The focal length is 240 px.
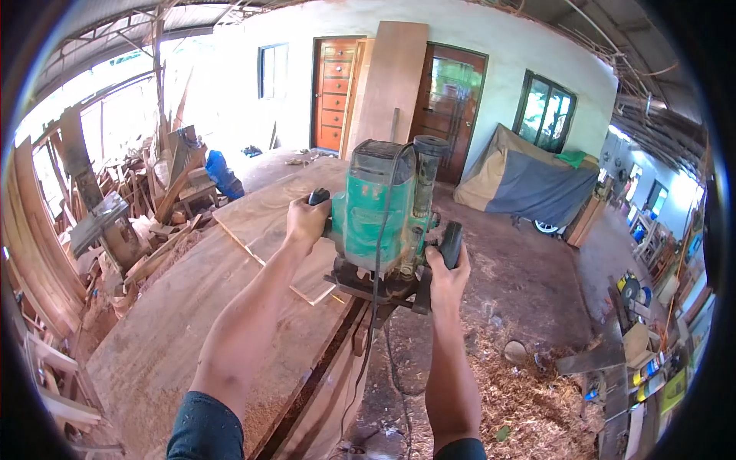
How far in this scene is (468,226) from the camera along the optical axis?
111.55 inches

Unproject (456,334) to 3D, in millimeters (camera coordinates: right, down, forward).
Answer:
(153, 164, 336)

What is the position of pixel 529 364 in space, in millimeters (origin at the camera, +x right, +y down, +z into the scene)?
(1387, 1082, 1352)

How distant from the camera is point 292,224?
389 millimetres

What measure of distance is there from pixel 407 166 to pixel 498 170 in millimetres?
2827

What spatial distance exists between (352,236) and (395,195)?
3.88 inches

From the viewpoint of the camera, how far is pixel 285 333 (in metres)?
0.756

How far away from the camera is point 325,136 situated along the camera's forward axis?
4.225 meters

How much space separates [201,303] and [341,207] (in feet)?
2.742

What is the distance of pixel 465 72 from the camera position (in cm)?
257.0

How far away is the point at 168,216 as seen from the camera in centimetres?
198.9

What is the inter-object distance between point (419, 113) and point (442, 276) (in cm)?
309.3

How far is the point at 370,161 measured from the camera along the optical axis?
0.287 meters

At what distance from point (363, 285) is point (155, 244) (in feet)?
7.947

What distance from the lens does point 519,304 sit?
72.67 inches

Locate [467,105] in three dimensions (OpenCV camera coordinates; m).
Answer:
(1.486, -1.804, 2.730)

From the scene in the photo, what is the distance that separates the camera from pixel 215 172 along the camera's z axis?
2148 millimetres
